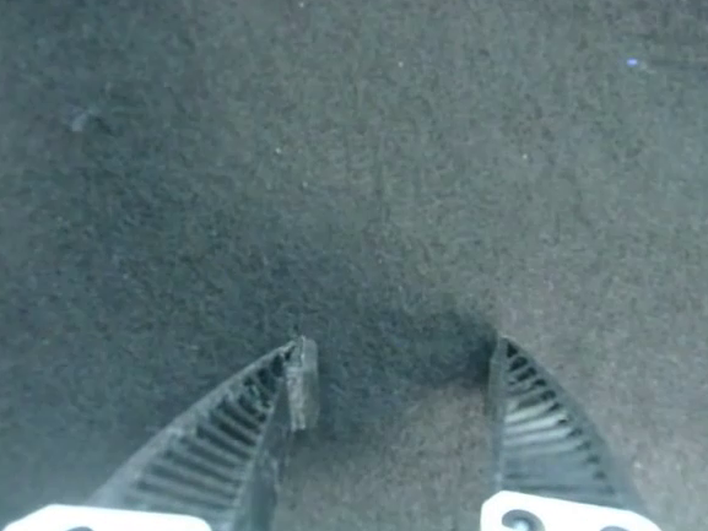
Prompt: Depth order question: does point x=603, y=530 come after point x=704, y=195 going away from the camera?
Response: nope

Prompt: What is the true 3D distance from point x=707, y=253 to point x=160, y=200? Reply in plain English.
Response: A string stretched from point x=707, y=253 to point x=160, y=200 would measure 13.3 cm.

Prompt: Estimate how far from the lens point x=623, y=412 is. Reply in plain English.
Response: The depth of point x=623, y=412 is 13.3 cm.

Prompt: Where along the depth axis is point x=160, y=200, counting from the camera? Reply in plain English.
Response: The camera is separated from point x=160, y=200 by 13.4 cm.

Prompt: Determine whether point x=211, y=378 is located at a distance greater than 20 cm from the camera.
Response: nope

